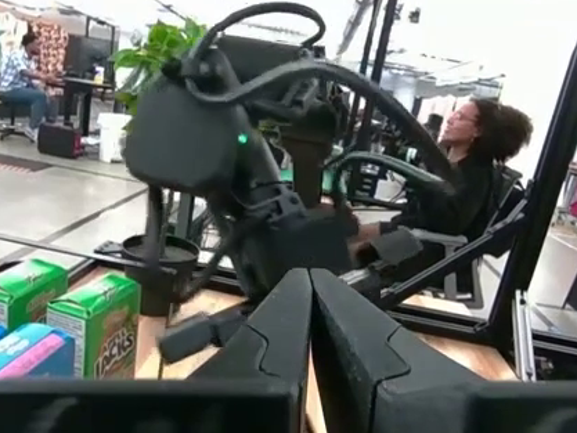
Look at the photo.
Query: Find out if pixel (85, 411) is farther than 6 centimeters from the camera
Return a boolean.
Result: False
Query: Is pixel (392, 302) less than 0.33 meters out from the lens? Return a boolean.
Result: False
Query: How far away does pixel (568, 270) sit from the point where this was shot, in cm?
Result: The depth of pixel (568, 270) is 380.6 centimeters.
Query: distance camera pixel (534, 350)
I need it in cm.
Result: The estimated depth of pixel (534, 350) from the camera is 78.0 centimeters.
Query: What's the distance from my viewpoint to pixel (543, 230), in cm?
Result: From where the picture was taken, pixel (543, 230) is about 73.7 centimeters away.
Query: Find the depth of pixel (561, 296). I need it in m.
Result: The z-distance from the camera to pixel (561, 296) is 3.490 meters.
